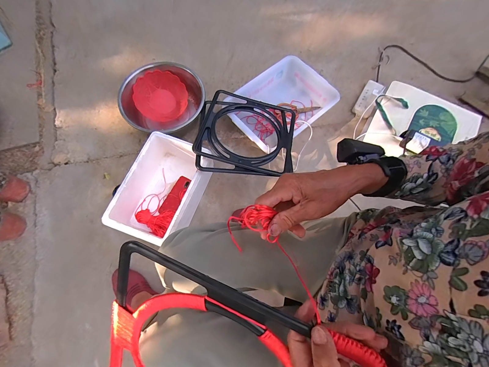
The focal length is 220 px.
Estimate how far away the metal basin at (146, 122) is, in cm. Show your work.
Edge pixels: (117, 98), (205, 98)
Actual size ≈ 35.3 cm
Apparent size = 205 - 117 = 88 px
Distance = focal length · actual size / apparent size = 220 · 35.3 / 88 = 88.2 cm
